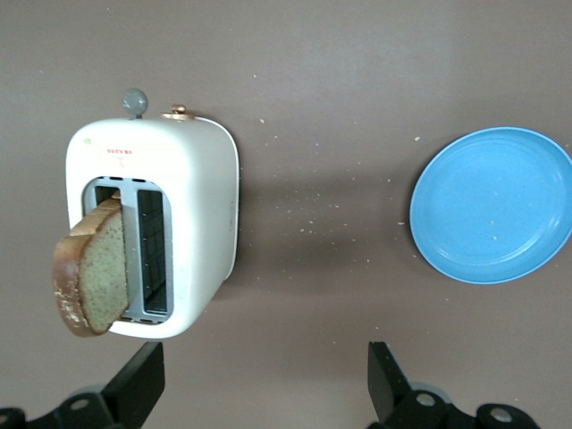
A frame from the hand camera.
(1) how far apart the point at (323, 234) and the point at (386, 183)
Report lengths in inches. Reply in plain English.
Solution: Around 4.3 in, point to point.
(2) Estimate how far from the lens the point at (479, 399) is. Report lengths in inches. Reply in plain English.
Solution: Depth: 20.6 in.
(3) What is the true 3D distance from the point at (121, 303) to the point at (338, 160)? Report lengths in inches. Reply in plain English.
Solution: Straight line: 11.8 in.
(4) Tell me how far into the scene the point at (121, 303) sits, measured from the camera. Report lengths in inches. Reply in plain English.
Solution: Depth: 13.4 in.
